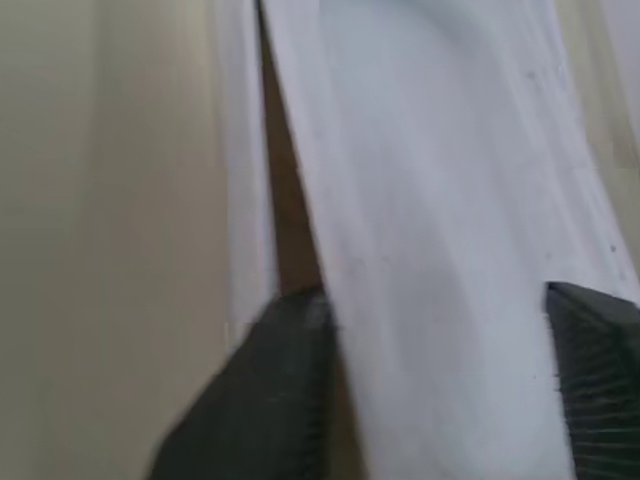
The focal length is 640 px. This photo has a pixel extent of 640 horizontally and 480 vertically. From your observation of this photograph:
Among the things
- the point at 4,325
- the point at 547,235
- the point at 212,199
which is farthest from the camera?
the point at 547,235

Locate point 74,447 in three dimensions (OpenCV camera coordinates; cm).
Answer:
(-3.6, 3.0, 9.6)

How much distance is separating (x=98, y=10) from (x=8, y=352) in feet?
0.212

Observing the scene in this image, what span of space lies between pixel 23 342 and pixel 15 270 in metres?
0.011

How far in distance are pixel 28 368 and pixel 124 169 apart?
0.122 feet

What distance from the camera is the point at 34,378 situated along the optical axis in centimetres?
9.6

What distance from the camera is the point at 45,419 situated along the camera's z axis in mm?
95

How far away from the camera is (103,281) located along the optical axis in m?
0.106

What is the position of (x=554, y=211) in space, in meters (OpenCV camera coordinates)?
(0.064, -0.008, 0.168)

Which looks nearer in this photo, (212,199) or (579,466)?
(579,466)

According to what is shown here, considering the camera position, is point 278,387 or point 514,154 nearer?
point 278,387

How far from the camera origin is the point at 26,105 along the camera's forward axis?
10.8cm

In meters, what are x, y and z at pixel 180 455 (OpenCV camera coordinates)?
(-0.015, 0.023, 0.069)

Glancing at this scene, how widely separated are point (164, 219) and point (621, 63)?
0.254 meters

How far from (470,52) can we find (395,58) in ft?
0.092

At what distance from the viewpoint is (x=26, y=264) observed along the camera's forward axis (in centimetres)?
10.0

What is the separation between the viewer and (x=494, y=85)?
0.170 m

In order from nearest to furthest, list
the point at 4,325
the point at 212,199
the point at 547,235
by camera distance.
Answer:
the point at 4,325, the point at 212,199, the point at 547,235

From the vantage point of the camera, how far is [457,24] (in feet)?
0.570

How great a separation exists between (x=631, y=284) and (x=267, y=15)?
13.4 centimetres

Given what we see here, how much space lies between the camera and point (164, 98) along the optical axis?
12.4cm

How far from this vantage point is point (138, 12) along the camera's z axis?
126 mm

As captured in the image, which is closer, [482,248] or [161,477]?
[161,477]
